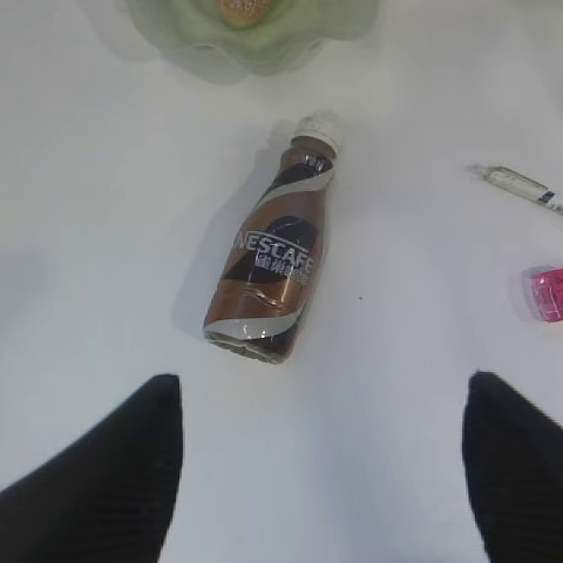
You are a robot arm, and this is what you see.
[INFO] the coffee left/right from fingers: left by 2.9cm
[INFO] the coffee forward separation from fingertips along the approach axis: 22.7cm
